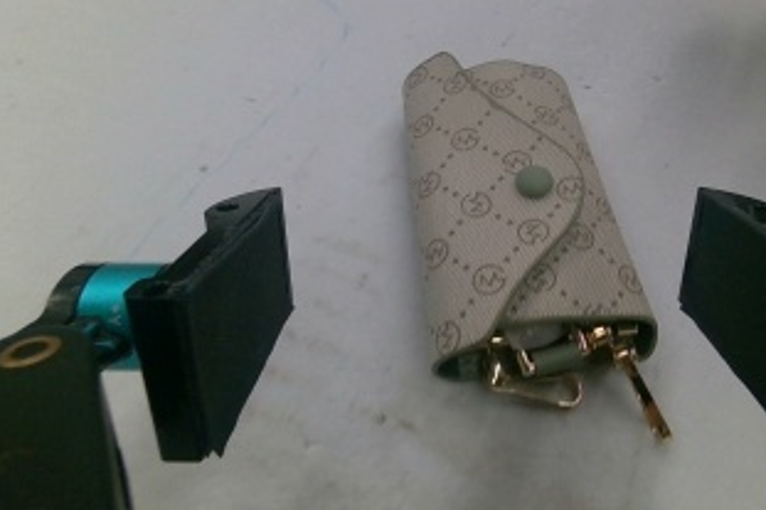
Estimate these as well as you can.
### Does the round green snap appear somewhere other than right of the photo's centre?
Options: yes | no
no

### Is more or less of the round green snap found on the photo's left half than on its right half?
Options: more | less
less

